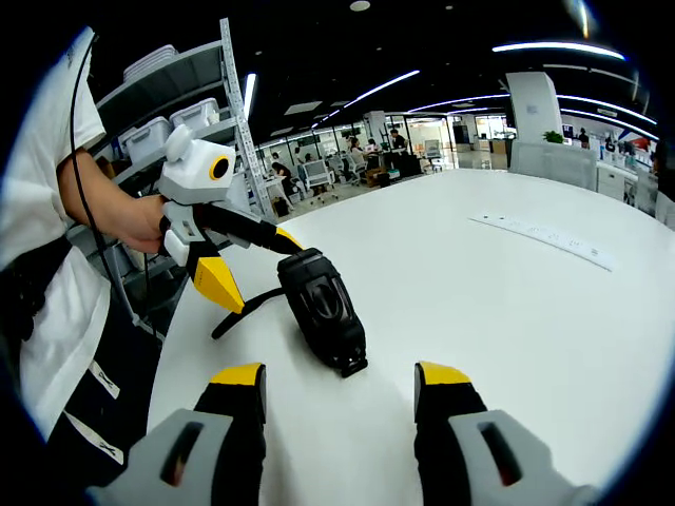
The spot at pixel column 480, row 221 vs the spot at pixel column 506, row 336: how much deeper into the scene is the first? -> 204 millimetres
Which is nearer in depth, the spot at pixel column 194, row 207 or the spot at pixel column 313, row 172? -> the spot at pixel column 194, row 207
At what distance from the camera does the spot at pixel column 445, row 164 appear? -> 4588 millimetres
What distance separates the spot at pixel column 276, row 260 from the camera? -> 409 millimetres
